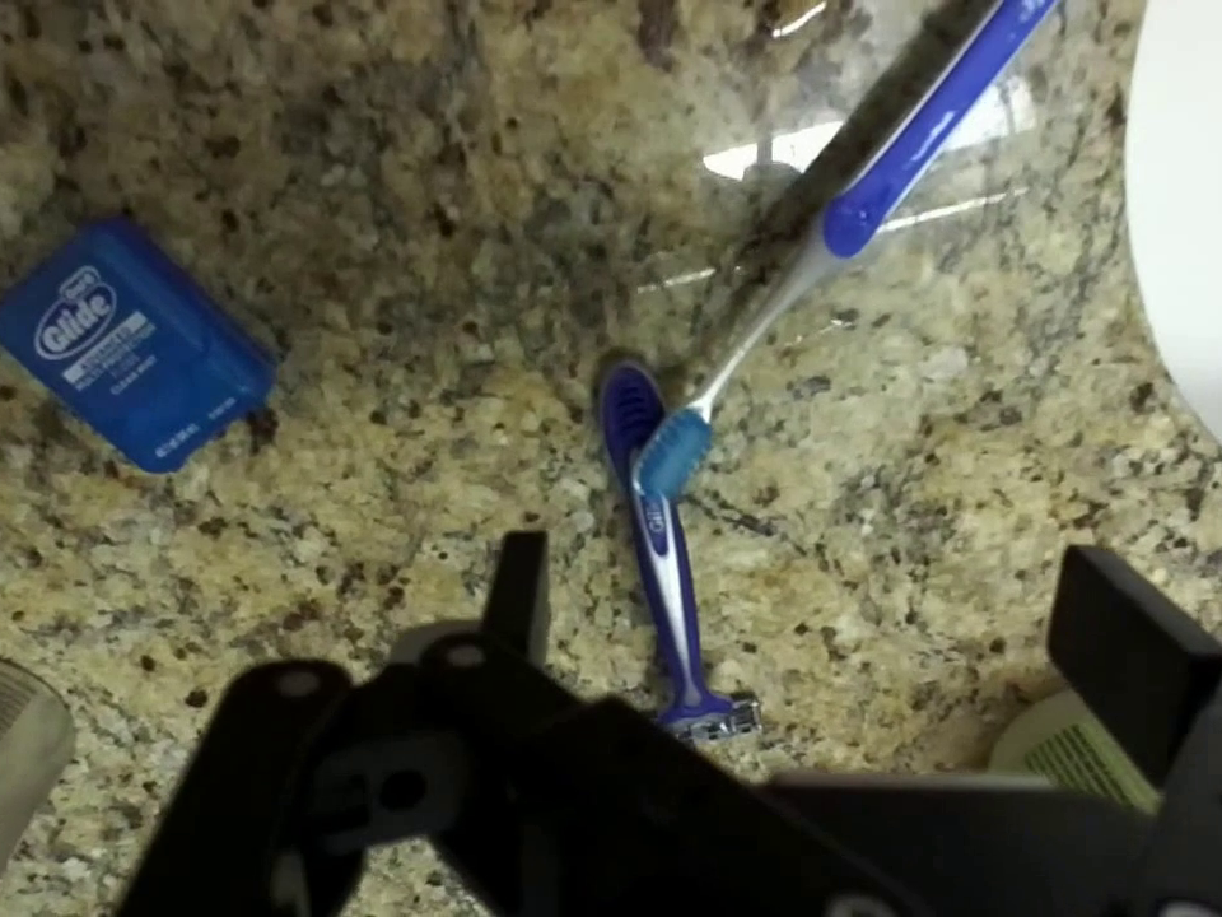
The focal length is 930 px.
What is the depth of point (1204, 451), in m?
0.254
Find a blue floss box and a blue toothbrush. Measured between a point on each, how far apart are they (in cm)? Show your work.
Blue floss box: at (127, 344), depth ≈ 20.7 cm
Blue toothbrush: at (919, 140), depth ≈ 19.5 cm
Gap in the image plane ≈ 17.6 cm
Depth gap = 20.7 − 19.5 = 1.2 cm
Straight-line distance = √(gap in the image plane² + depth gap²) = √(17.6² + 1.2²) = 17.6 cm
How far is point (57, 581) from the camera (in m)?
0.252
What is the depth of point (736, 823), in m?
0.080
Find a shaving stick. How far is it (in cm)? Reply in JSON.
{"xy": [679, 613], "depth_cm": 24.2}
